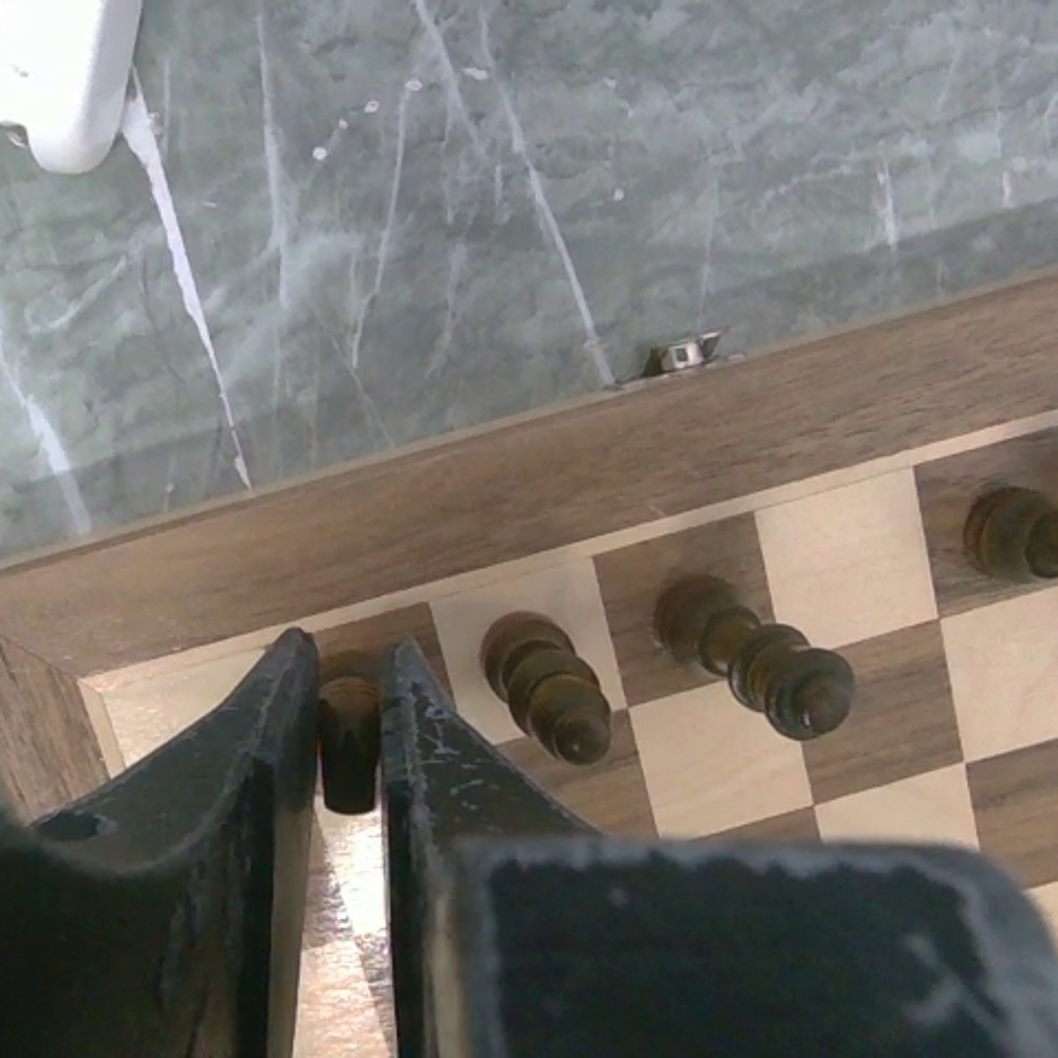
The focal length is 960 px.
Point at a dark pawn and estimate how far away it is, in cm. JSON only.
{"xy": [787, 677], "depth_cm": 13.2}
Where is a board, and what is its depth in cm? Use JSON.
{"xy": [781, 472], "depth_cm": 17.2}
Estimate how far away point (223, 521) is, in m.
0.168
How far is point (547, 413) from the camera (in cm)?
17.1
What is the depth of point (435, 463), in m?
0.168
